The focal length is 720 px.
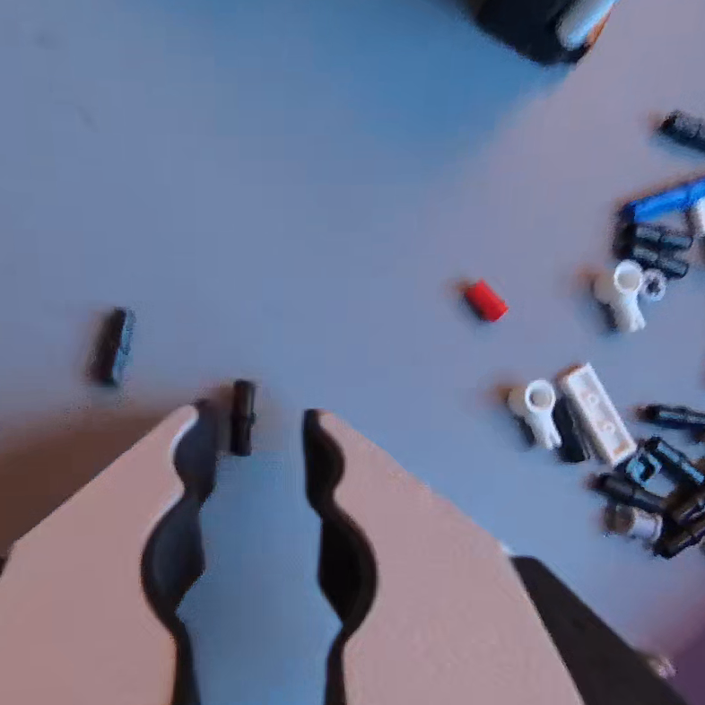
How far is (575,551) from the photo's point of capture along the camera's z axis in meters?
0.176

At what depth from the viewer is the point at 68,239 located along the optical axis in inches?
6.23

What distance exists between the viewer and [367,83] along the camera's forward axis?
187mm

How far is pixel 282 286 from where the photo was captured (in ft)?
0.558

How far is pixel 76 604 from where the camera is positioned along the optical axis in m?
0.079

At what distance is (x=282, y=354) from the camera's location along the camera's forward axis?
0.166 meters

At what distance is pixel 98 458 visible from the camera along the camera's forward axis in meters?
0.149

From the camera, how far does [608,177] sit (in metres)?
0.201

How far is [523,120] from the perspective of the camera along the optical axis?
197 mm
